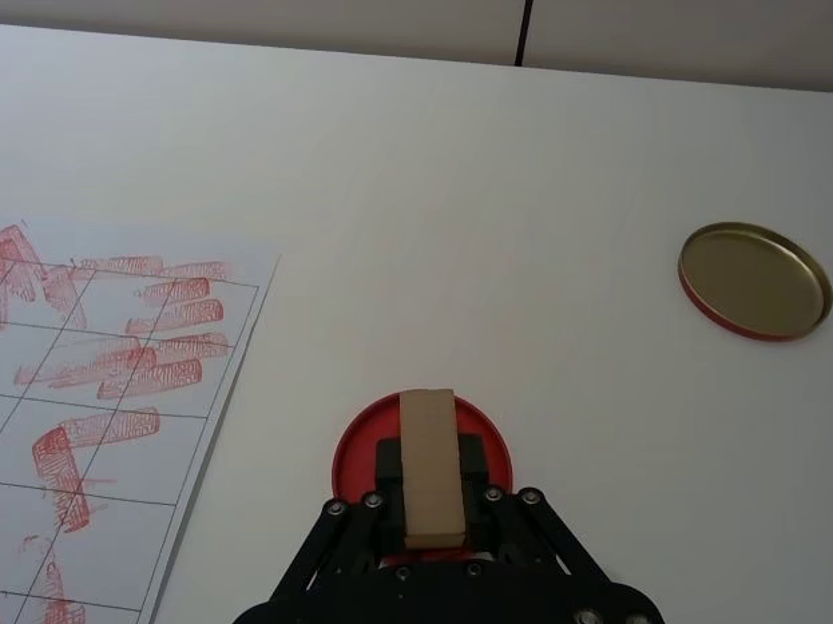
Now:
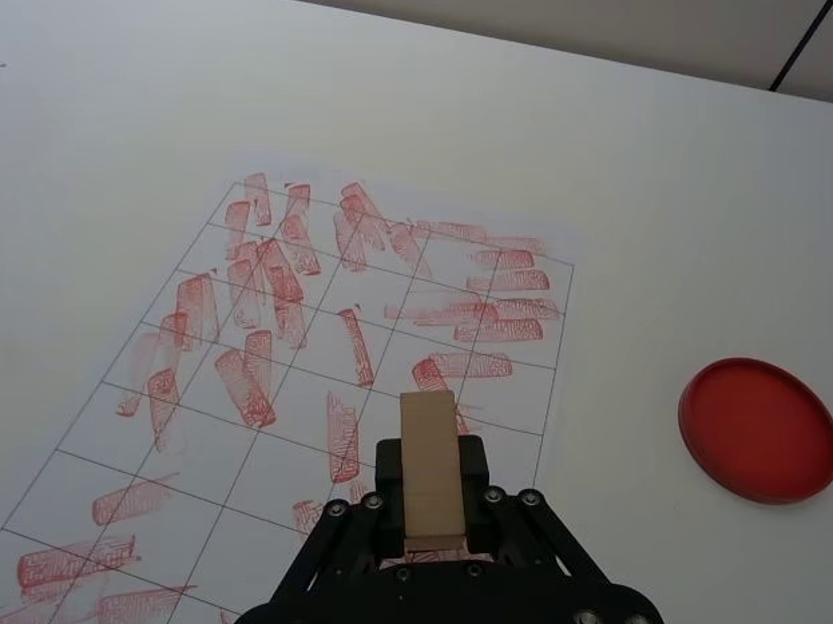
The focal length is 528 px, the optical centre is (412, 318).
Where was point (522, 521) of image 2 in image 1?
on the gripper
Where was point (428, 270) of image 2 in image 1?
[82, 317]
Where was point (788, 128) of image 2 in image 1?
[520, 103]
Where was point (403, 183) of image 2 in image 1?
[72, 219]
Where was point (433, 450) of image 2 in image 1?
moved
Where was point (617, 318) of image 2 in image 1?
[298, 344]
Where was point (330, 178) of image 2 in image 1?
out of view
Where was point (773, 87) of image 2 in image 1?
[517, 62]
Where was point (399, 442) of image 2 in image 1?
on the gripper
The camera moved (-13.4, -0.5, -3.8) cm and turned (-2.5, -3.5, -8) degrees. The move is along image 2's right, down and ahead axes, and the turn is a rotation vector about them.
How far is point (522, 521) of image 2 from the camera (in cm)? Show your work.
In image 1: it moves with the camera, so can't triangulate
Depth by eye ≈ 14.4 cm
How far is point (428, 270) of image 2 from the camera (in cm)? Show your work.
In image 1: (82, 317)
Lens distortion: small
Without the rotation = (82, 317) rotated by (2.5, 3.5, 8) degrees = (129, 252)
Parallax in x = 129 − 428 = -299 px
Pixels from centre = 129 − 412 = -283 px
Depth = (focal length × move right − pixels from centre × move ahead) ÷ parallax = (528 × (-13.4) − (-283) × (-3.8)) ÷ (-299) = (-7075.2 − 1075.4) ÷ (-299) = -8150.6 ÷ (-299) = 27.3 cm
